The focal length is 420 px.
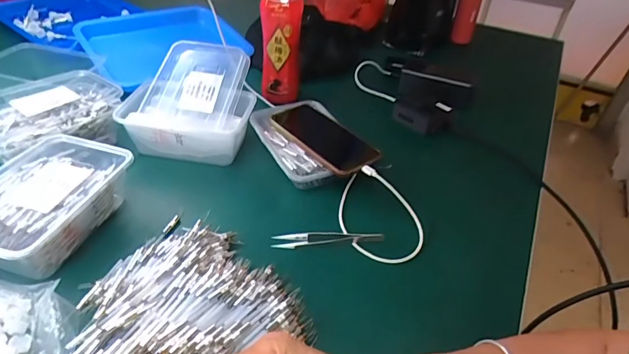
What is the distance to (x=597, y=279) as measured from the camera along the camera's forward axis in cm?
147.8

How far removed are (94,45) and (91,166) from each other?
47.9 cm

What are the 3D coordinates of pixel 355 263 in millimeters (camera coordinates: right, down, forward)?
(45, 95, 461)

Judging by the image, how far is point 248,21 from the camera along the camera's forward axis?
1361 mm

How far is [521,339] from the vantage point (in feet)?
1.139

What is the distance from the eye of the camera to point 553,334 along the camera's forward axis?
13.96 inches

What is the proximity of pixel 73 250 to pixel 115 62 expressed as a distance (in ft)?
1.800

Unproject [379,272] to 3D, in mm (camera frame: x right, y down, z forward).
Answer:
(71, 104, 455)

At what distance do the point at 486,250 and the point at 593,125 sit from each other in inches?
93.50

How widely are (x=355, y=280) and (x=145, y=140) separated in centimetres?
34.1

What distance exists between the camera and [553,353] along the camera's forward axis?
33.6cm

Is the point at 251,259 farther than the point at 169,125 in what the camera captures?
No

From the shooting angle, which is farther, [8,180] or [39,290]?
[8,180]

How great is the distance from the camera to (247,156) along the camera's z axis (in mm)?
596

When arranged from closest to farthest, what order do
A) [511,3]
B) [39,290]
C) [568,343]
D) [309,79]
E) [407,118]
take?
1. [568,343]
2. [39,290]
3. [407,118]
4. [309,79]
5. [511,3]

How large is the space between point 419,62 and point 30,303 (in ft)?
2.754

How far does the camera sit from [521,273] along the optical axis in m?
0.459

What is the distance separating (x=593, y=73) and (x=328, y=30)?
6.629ft

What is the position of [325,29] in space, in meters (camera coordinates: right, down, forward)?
(0.023, -0.310, 0.882)

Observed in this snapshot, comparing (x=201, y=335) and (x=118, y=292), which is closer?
(x=201, y=335)

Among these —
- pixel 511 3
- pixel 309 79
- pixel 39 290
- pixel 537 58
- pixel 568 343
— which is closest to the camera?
pixel 568 343

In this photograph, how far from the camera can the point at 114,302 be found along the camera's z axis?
1.278 feet

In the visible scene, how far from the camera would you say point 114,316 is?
1.249ft
